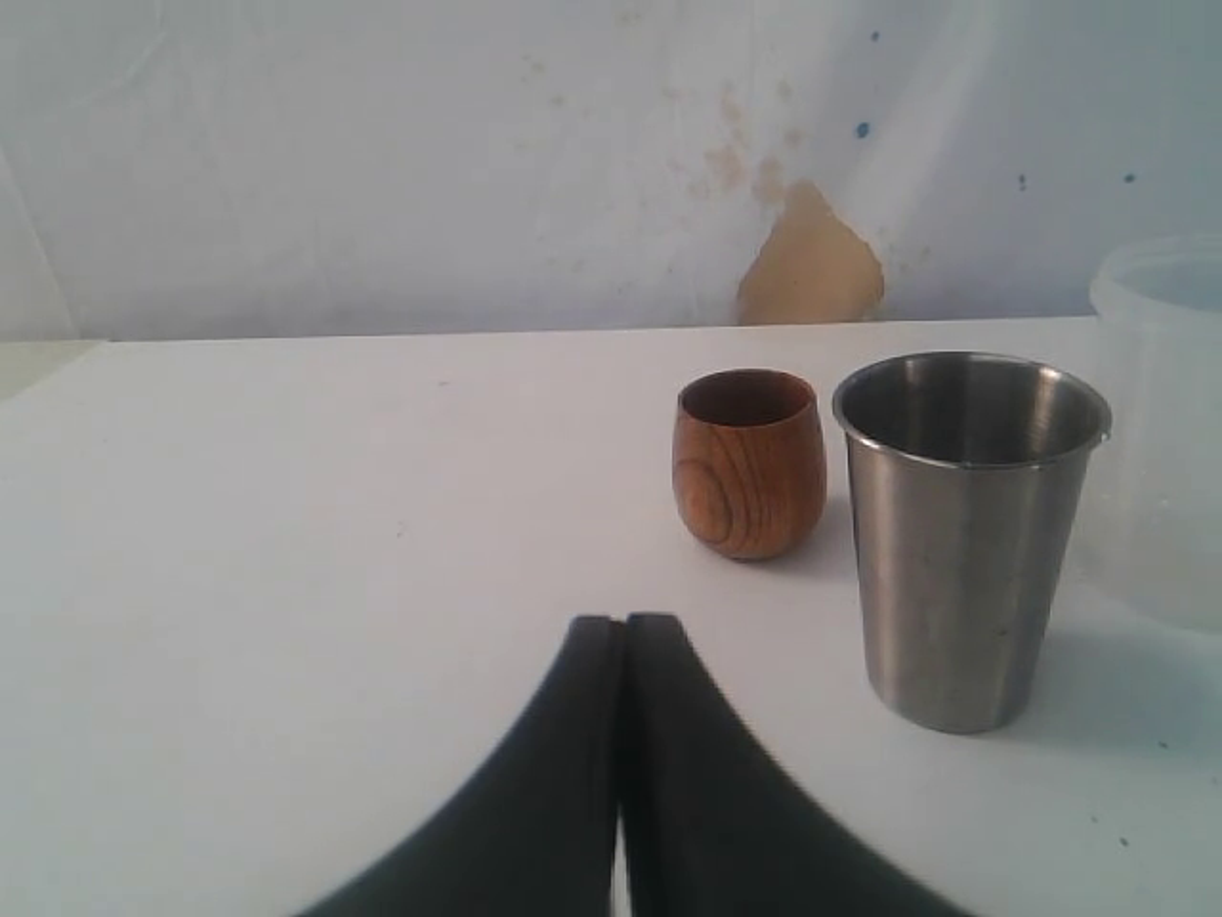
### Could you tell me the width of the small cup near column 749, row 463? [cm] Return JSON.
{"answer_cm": 7.1}

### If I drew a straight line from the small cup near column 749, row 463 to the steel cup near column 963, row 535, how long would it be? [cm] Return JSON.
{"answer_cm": 12.9}

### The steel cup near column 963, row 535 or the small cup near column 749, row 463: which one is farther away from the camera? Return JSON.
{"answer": "small cup"}

